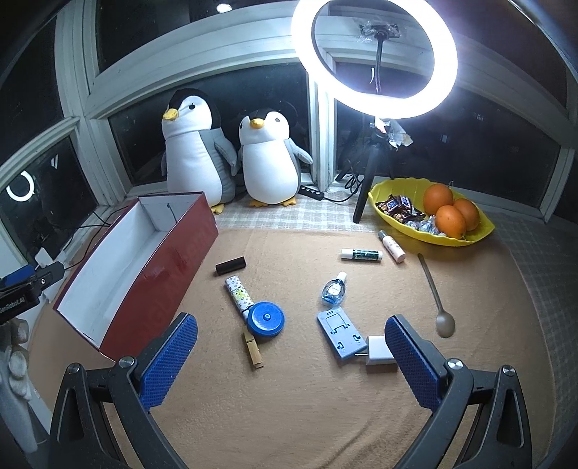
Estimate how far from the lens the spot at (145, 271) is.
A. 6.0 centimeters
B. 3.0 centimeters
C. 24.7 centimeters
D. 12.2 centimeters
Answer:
C. 24.7 centimeters
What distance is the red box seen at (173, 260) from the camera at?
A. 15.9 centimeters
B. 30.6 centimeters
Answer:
B. 30.6 centimeters
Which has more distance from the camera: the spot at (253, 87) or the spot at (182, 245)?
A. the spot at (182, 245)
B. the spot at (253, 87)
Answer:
B. the spot at (253, 87)
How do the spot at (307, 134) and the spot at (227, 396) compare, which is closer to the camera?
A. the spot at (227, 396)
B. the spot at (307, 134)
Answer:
A. the spot at (227, 396)
